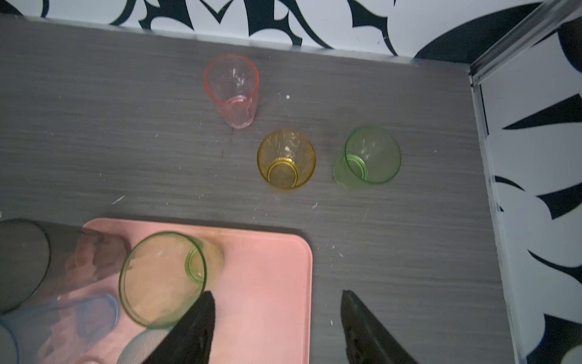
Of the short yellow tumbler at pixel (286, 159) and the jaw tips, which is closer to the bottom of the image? The jaw tips are nearer the bottom of the image than the short yellow tumbler at pixel (286, 159).
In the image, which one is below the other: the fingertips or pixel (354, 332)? In the image, pixel (354, 332) is below the fingertips.
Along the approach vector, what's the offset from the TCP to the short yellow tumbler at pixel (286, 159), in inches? About 11.6 in along the axis.
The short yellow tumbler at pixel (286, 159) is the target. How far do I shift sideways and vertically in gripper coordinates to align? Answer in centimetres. It's 1.9 cm right and 4.6 cm down in the gripper's frame.
